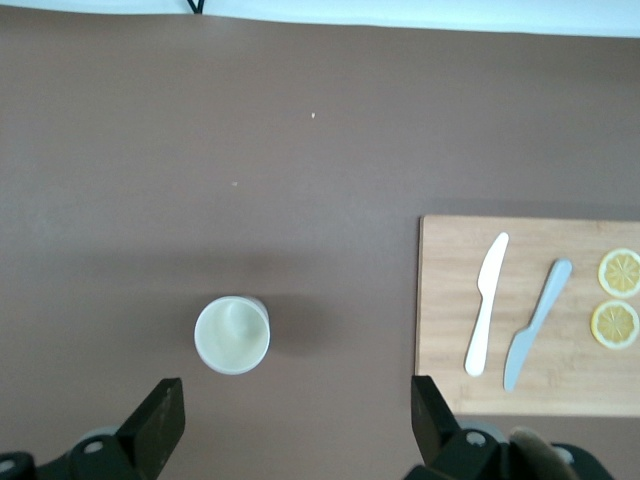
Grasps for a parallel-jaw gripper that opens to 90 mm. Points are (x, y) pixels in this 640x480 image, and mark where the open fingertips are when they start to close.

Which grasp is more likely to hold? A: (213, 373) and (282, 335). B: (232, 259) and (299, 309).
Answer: A

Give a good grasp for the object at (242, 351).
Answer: [[203, 302], [268, 357]]

